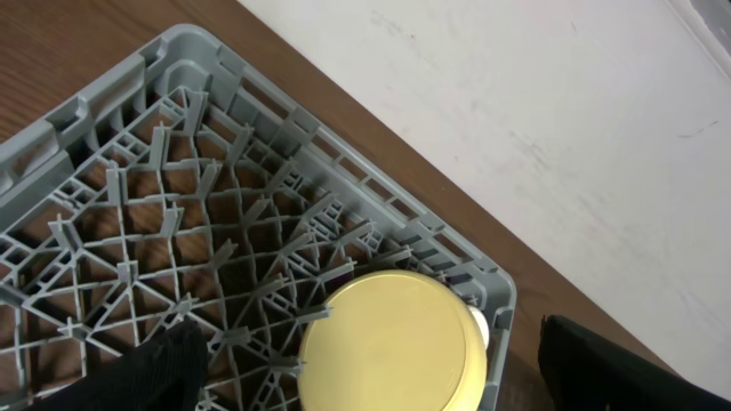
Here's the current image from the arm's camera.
Horizontal and vertical move so the jaws point at the yellow plate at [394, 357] in mm?
right 24, then down 197

Would the yellow plate remain out ahead of the end effector after it moves 300 mm forward? (Y/N)
N.

